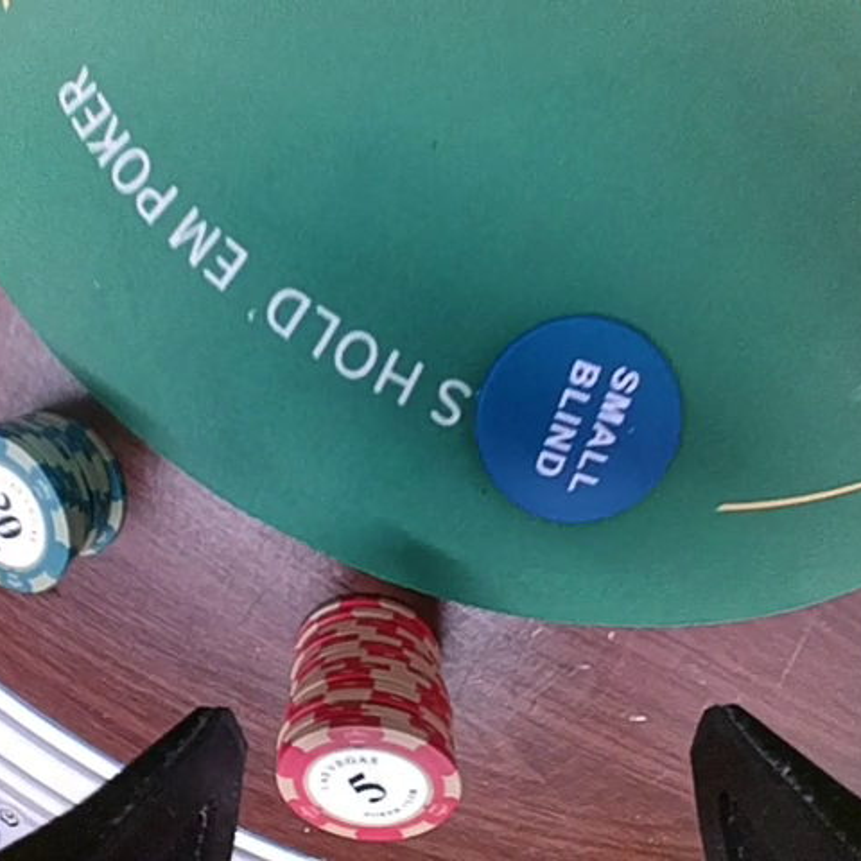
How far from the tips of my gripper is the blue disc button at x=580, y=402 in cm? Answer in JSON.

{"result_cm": 7.9}

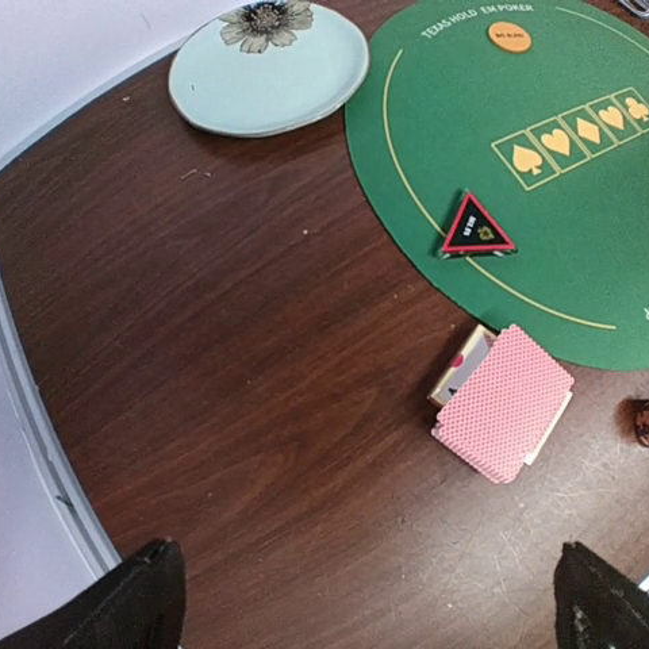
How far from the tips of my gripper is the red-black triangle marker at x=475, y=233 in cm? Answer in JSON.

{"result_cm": 30.6}

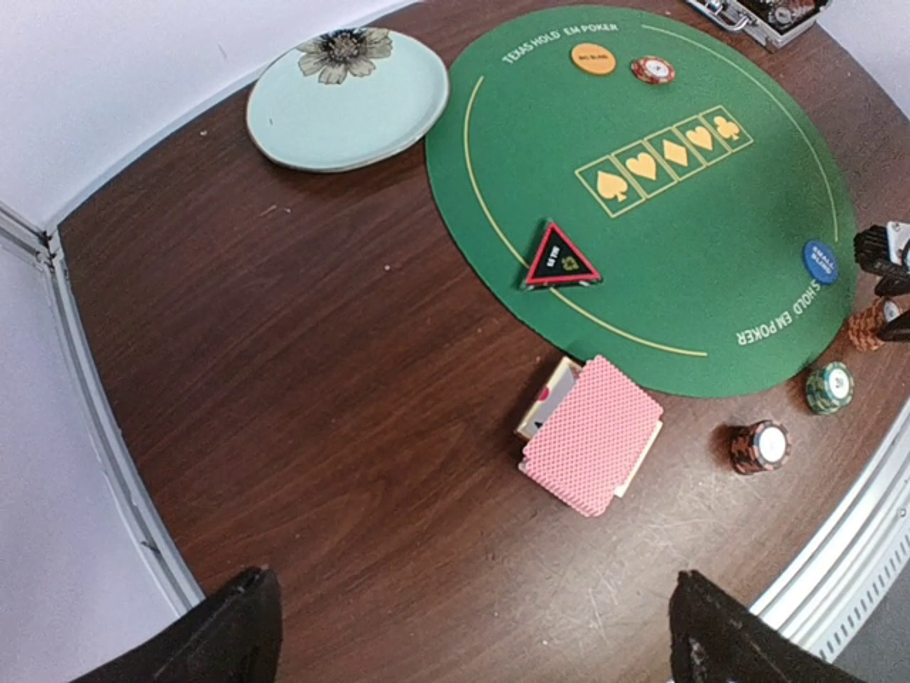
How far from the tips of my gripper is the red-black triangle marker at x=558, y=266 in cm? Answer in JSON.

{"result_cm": 31.0}

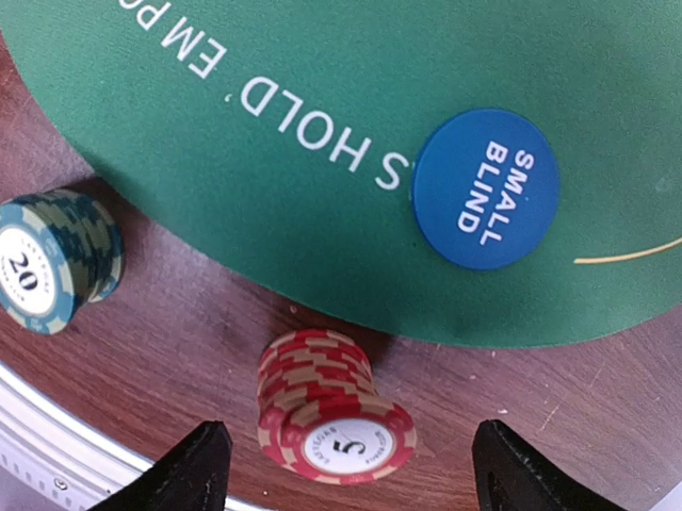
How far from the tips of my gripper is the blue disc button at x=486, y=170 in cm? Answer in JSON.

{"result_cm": 8.7}

